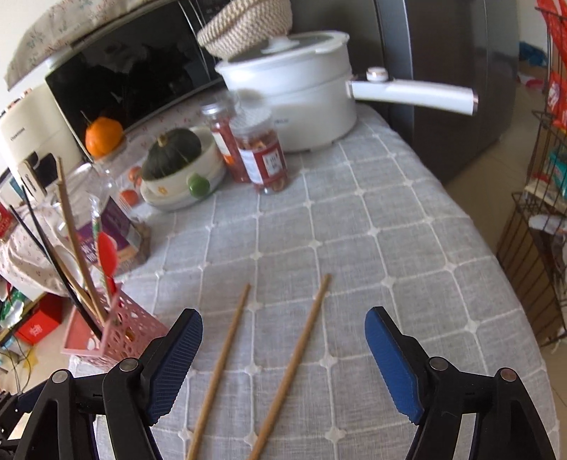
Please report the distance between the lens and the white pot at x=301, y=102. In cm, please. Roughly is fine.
35 cm
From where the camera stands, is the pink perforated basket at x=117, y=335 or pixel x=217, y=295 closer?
The pink perforated basket at x=117, y=335
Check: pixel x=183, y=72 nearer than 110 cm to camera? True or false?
True
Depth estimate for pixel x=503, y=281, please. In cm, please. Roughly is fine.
21 cm
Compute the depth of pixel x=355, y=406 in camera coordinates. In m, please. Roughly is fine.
0.18 m
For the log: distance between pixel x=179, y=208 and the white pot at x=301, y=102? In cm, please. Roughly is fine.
26 cm
